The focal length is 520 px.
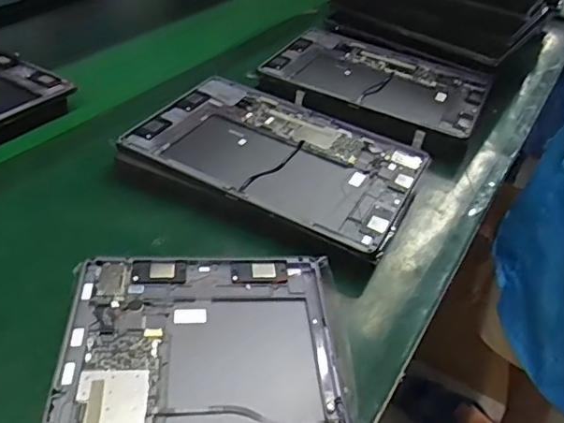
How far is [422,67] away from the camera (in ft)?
2.139

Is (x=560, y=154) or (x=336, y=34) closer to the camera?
(x=560, y=154)

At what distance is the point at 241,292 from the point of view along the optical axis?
1.197 ft

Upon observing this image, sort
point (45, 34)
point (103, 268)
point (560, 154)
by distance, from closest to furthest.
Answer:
point (103, 268) < point (560, 154) < point (45, 34)

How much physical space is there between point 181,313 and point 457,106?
406mm

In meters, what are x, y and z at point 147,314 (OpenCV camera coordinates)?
(-0.088, 0.067, 0.343)

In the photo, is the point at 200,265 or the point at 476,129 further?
the point at 476,129

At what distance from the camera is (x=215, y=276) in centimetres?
37.2

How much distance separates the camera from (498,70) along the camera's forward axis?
2.076 feet

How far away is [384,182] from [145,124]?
23.0 cm

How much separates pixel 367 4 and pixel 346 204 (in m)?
0.349

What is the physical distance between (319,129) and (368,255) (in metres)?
0.168

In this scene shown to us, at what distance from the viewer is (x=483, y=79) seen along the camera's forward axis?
63.9cm

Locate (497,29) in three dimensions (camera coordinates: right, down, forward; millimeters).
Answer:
(241, -204, 584)

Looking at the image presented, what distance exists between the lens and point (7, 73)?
0.567 meters

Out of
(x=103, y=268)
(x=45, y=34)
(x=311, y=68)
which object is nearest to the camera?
(x=103, y=268)

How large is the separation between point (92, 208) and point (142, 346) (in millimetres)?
157

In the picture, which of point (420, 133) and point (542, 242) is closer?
point (542, 242)

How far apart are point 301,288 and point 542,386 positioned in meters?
0.297

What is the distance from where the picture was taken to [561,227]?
0.454m

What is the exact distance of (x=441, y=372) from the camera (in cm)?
124.1

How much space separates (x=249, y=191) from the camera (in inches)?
17.44

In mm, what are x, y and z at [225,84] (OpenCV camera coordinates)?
(-61, -137, 566)
